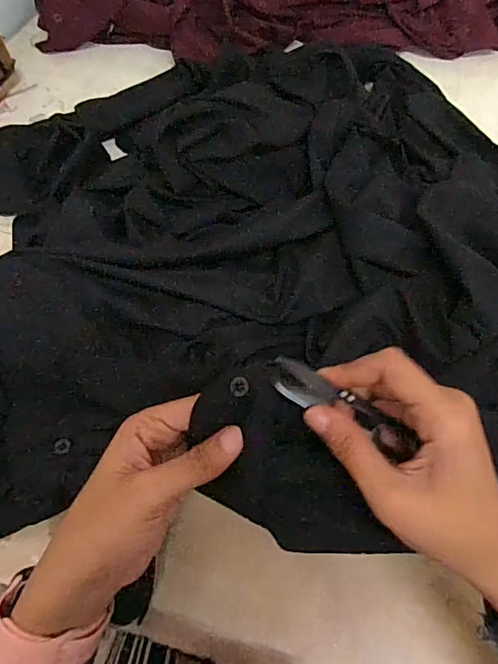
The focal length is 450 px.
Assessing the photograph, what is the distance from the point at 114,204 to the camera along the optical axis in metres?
0.450

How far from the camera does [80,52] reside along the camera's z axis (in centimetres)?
68.5

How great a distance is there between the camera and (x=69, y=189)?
19.21 inches

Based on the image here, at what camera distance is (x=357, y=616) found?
38.0 centimetres

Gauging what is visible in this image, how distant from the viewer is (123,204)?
0.449m

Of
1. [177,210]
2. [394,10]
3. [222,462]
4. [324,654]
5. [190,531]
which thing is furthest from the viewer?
[394,10]

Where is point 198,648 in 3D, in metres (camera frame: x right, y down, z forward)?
(-0.036, 0.229, 0.378)

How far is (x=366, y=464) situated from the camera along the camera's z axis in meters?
0.243

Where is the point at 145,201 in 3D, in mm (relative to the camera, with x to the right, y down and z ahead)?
(-104, -136, 453)

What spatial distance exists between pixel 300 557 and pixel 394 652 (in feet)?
0.296

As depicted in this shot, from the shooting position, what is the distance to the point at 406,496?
23.6 centimetres

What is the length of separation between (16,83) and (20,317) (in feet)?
1.537

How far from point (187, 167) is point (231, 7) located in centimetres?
37.8

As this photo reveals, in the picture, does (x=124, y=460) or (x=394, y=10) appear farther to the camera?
(x=394, y=10)

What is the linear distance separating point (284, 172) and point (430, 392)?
308mm

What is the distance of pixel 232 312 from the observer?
16.40 inches

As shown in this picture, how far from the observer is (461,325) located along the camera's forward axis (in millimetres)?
355

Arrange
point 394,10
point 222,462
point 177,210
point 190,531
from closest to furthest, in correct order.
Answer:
point 222,462 → point 190,531 → point 177,210 → point 394,10

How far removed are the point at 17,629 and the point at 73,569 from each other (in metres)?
0.053

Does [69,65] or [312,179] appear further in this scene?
[69,65]

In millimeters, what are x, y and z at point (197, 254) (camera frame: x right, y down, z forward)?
(-50, -80, 444)

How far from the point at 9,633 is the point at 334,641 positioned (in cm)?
22.7

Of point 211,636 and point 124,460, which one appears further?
point 211,636
